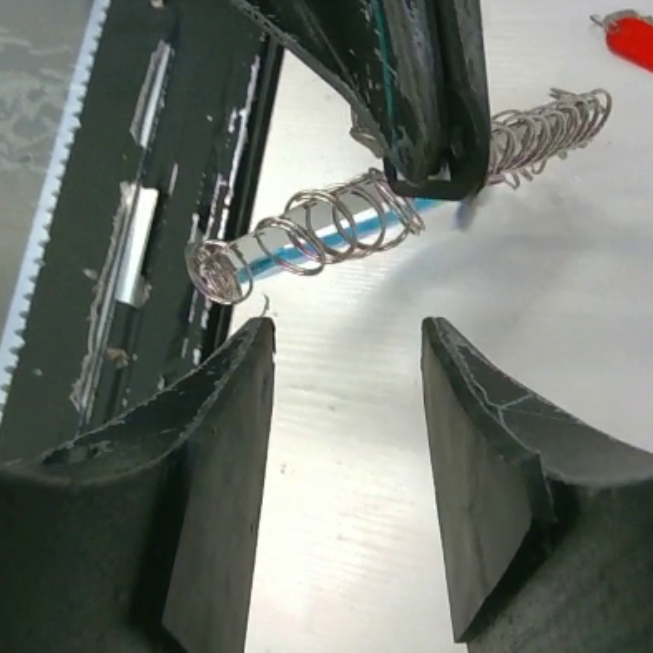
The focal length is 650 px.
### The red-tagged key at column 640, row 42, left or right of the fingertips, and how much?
Something like 15.5 centimeters to the right.

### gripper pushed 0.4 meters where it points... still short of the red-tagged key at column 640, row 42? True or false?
false

